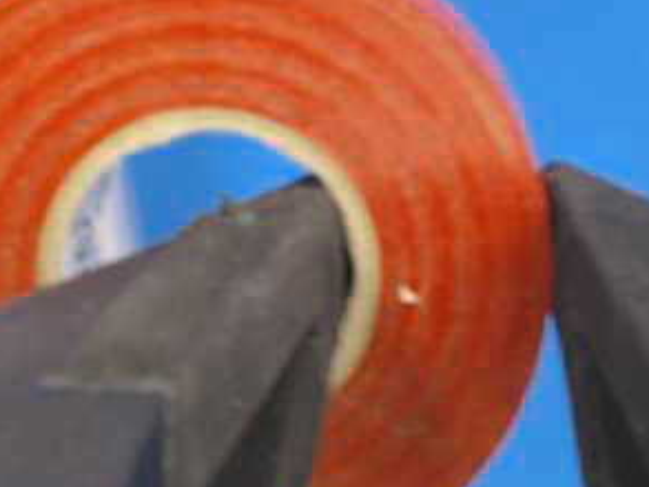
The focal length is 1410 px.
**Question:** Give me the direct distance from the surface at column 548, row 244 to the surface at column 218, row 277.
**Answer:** Roughly 4 centimeters.

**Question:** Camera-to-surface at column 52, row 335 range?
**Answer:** I'd say 10 centimeters.

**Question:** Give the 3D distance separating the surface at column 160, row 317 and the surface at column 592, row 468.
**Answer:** It comes to 5 centimeters.

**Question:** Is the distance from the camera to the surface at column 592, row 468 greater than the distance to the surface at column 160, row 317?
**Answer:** yes

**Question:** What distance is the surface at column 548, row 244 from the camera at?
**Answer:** The surface at column 548, row 244 sits about 14 centimeters away.

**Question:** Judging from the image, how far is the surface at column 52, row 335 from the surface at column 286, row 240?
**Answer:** Best guess: 3 centimeters.

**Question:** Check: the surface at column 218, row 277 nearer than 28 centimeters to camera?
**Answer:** yes

